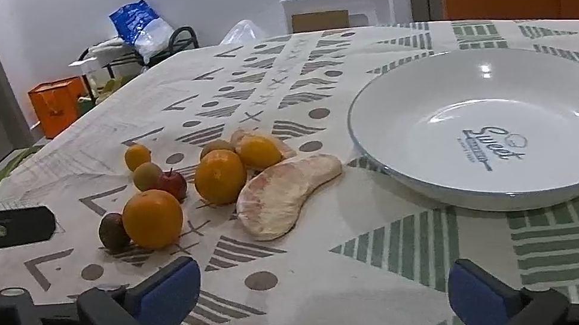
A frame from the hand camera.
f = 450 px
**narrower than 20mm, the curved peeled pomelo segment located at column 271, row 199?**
no

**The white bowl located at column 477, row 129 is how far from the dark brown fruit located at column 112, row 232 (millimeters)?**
276mm

